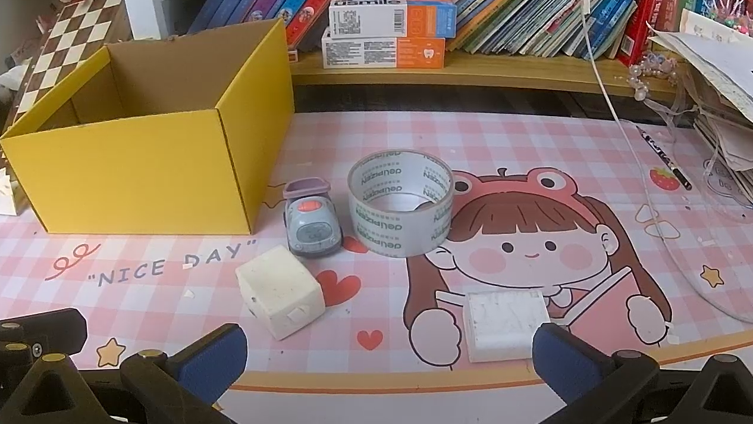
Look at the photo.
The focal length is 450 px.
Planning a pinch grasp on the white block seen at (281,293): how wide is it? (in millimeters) 47 mm
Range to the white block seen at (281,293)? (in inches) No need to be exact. 11 in
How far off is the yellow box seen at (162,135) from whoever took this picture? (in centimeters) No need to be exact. 29 cm
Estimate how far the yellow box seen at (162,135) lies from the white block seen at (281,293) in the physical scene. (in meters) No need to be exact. 0.14 m
